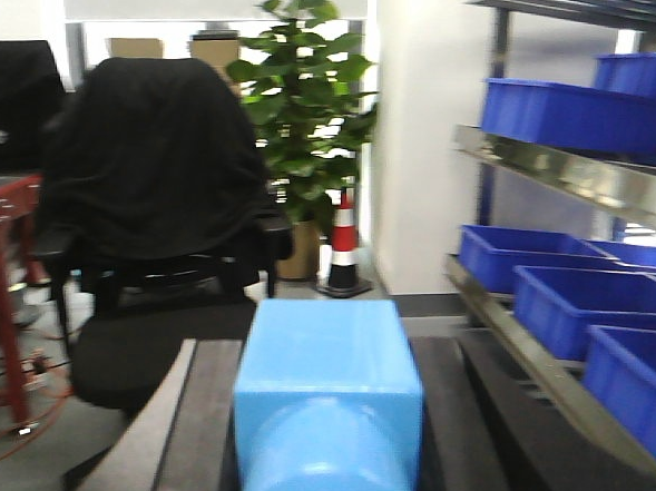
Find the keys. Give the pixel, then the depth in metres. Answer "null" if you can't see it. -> null
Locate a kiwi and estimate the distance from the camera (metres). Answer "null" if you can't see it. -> null
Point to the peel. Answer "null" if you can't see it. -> null
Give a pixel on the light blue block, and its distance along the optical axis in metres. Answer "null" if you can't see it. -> <330, 359>, 0.1 metres
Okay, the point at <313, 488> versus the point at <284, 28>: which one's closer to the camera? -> point at <313, 488>
